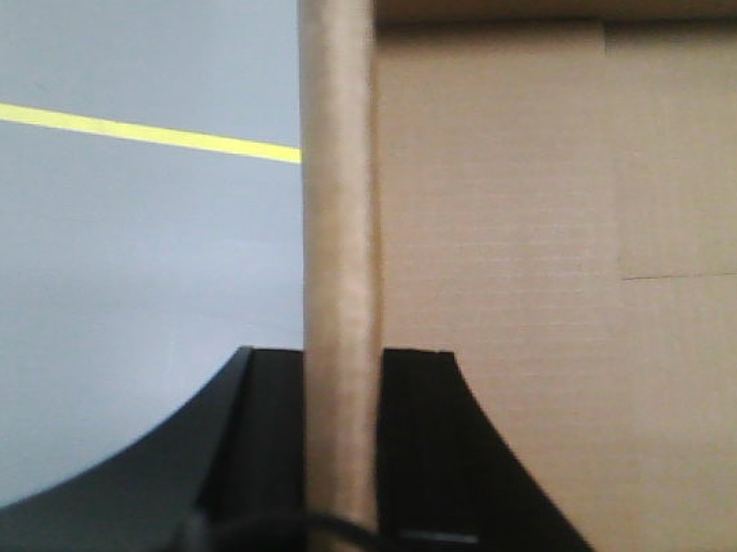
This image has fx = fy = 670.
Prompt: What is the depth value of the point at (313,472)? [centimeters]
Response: ~9.0 cm

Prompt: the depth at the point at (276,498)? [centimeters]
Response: ~8.0 cm

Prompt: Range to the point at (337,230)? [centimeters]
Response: ~9.2 cm

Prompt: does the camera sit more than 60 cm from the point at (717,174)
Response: no

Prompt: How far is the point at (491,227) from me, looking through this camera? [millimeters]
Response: ~309 mm

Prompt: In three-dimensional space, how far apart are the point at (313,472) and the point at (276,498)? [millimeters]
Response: ~11 mm

